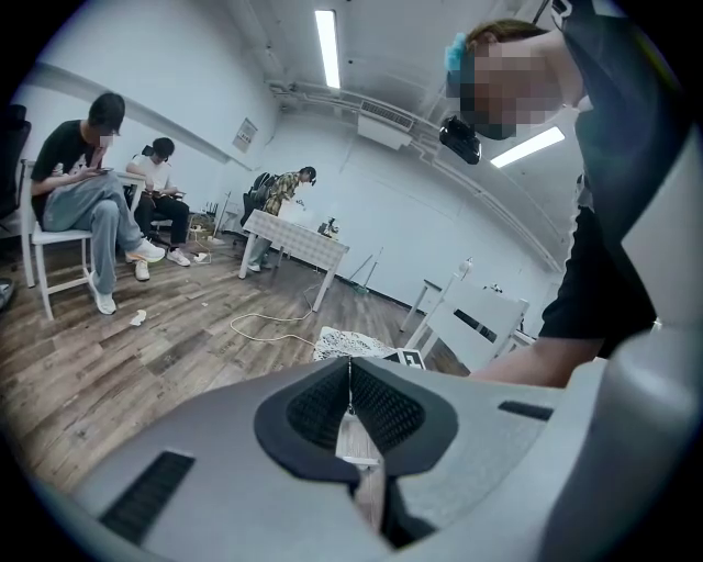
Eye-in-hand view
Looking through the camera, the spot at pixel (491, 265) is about 3.232 m away.
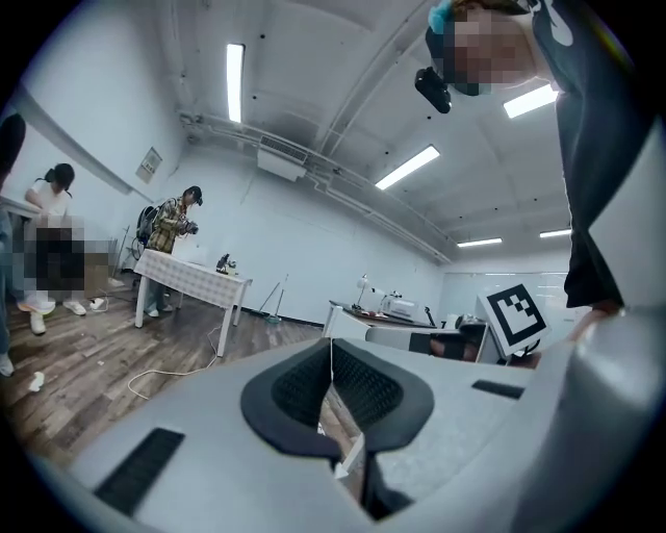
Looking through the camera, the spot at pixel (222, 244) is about 2.703 m away.
